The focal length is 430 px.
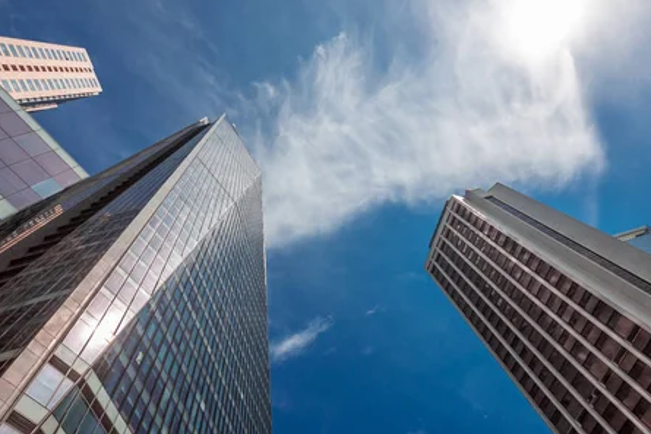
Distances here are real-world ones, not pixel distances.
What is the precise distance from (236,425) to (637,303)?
5586cm

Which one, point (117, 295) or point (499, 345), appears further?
point (499, 345)

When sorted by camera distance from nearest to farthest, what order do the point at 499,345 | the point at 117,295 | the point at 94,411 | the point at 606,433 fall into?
the point at 94,411, the point at 117,295, the point at 606,433, the point at 499,345

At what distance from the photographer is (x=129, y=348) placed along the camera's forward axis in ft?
119

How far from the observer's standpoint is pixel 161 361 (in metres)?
43.4

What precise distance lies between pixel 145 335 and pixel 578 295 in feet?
166

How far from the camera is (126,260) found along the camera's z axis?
3744cm

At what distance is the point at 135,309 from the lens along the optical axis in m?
36.8

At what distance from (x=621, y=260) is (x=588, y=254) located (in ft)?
15.6

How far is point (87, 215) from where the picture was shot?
70227 mm

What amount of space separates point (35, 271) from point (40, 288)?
33.9 ft

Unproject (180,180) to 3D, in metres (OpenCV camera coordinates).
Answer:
(-22.00, -5.52, 66.07)

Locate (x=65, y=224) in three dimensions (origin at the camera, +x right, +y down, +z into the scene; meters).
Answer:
(-41.10, 1.21, 68.96)

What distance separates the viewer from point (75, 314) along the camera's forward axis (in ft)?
91.2

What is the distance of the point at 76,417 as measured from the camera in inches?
1046

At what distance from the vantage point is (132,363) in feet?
120

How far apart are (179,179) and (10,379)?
4667cm

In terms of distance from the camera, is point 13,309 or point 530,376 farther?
point 530,376

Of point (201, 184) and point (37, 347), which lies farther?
point (201, 184)

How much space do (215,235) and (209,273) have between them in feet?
32.7

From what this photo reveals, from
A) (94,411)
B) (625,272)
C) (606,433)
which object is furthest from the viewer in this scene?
(625,272)

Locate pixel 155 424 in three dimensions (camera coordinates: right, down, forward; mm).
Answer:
(-15164, 18621, 38554)

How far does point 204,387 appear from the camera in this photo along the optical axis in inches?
2145
